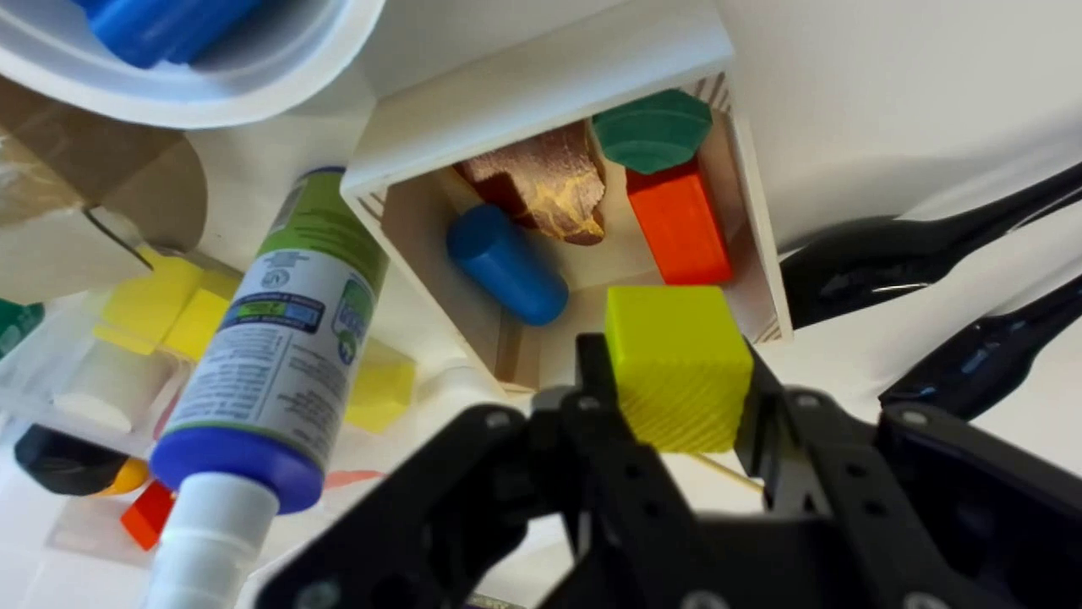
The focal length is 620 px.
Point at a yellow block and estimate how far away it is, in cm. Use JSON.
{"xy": [675, 351], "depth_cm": 14.4}
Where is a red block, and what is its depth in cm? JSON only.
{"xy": [681, 222], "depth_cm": 23.6}
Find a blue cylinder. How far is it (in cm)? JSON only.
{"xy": [507, 264], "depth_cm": 24.5}
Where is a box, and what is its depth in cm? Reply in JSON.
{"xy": [542, 81], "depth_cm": 18.9}
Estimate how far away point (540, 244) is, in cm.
27.1
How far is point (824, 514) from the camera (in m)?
0.091
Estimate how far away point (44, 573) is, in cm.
59.7
